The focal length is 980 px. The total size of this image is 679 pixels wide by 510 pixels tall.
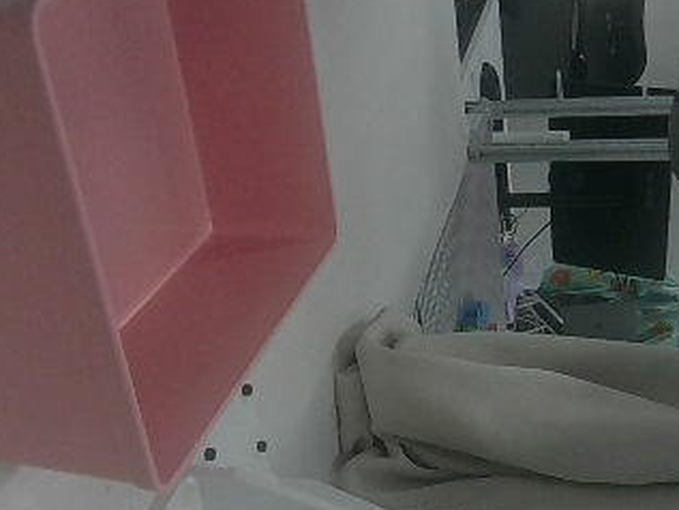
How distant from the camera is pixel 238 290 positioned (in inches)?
27.06

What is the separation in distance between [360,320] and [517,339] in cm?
19.0

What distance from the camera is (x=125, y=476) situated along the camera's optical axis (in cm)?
49.1

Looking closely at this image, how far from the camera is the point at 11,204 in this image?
0.441 m

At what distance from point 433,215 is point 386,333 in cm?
44.7

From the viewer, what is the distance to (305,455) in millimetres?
990

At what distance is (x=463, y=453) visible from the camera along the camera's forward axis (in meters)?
1.070

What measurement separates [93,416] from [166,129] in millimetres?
289

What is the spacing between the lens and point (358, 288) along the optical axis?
3.858 ft

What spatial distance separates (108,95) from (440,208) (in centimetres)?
102.7

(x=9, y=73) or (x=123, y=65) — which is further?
(x=123, y=65)

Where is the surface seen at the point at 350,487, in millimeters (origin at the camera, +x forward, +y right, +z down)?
(1059, 11, 252)

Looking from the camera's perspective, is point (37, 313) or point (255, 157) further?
point (255, 157)

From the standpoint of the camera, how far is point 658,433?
0.995 meters

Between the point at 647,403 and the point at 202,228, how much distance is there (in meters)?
0.540

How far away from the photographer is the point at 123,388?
466 millimetres

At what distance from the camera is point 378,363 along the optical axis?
1.052 m

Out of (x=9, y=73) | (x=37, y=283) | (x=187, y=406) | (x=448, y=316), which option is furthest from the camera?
(x=448, y=316)

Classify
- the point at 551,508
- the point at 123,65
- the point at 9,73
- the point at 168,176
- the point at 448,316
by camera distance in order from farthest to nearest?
the point at 448,316 > the point at 551,508 > the point at 168,176 > the point at 123,65 > the point at 9,73

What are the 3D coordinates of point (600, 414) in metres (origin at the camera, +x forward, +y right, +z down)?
(1.013, 0.275, 0.168)

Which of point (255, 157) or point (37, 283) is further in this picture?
point (255, 157)

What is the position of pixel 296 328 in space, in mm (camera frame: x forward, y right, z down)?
(964, -42, 72)

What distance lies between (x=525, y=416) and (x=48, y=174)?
695mm
